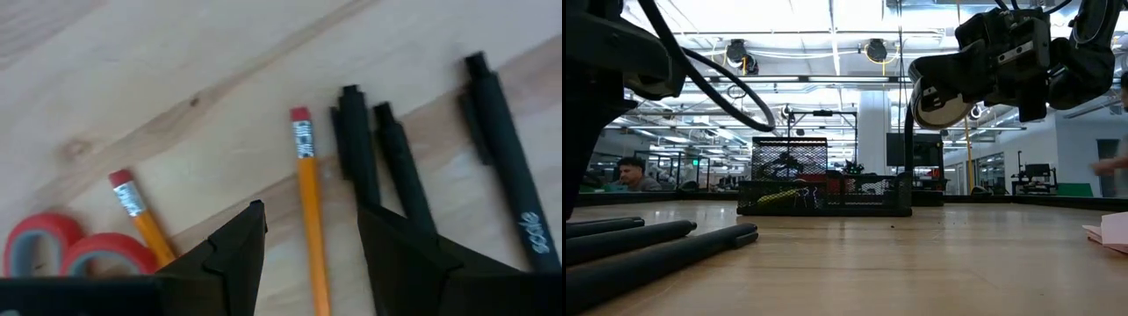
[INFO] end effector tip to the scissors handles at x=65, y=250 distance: 9.8 centimeters
